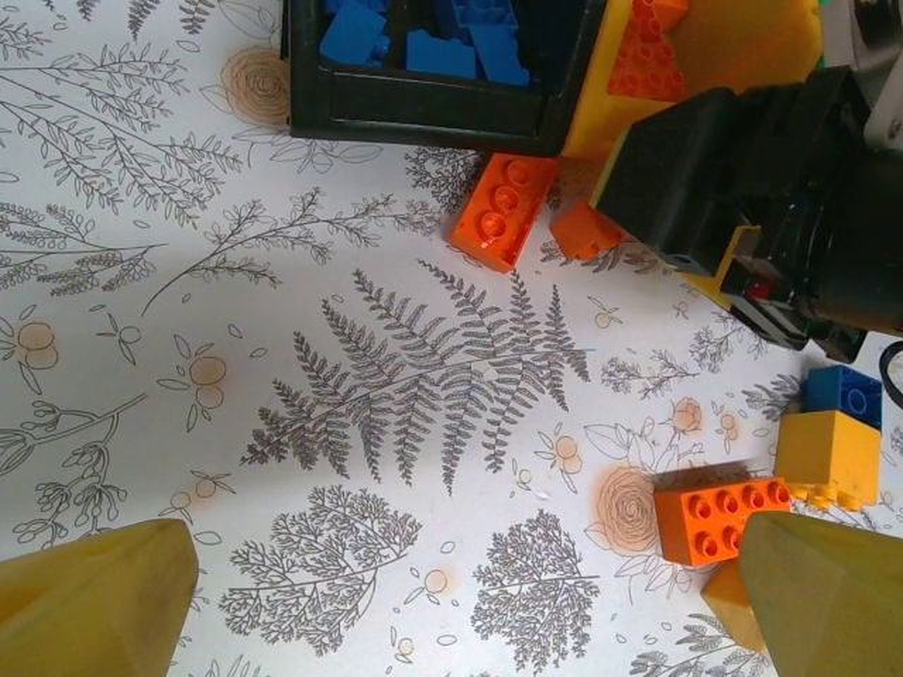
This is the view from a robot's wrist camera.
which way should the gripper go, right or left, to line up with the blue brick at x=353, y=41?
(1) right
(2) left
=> (2)
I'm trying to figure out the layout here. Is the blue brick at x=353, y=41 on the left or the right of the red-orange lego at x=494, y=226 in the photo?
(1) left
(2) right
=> (1)
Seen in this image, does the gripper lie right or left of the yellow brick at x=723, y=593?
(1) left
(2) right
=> (1)
